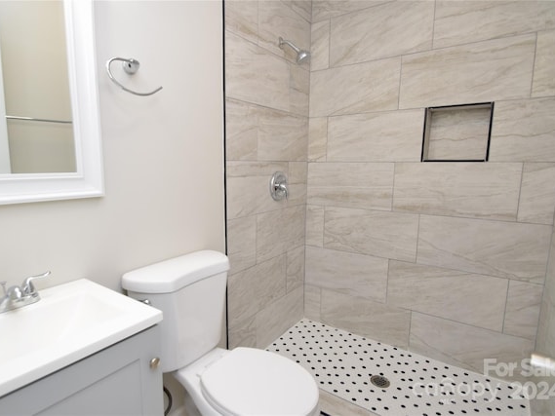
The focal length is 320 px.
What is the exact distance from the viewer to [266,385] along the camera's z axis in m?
1.19

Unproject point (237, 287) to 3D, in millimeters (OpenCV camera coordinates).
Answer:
(-229, 455, 1836)

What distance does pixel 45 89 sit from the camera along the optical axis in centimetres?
103

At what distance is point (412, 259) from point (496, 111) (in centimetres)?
96

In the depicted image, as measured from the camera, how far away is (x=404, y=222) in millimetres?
2073

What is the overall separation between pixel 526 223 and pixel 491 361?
841 millimetres

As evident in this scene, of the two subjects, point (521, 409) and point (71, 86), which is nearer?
point (71, 86)

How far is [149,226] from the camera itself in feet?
4.39

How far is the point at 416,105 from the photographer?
77.0 inches

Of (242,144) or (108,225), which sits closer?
(108,225)

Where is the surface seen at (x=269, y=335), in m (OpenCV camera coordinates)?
(-0.05, 0.86, 2.17)

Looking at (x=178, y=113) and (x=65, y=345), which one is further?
(x=178, y=113)

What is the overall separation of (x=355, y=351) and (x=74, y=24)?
224cm

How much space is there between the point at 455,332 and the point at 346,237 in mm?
865

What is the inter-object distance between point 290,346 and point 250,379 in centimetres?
104

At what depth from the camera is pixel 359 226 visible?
2.23 m

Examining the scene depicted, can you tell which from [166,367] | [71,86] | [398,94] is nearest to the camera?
[71,86]

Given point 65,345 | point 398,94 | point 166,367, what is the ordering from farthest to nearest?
point 398,94
point 166,367
point 65,345

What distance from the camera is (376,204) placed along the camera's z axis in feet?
7.05

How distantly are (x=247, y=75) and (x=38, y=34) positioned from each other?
97 centimetres

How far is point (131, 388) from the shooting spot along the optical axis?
2.83 ft

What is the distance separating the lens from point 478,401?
173cm

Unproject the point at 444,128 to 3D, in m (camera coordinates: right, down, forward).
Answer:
(1.01, -0.48, 1.97)
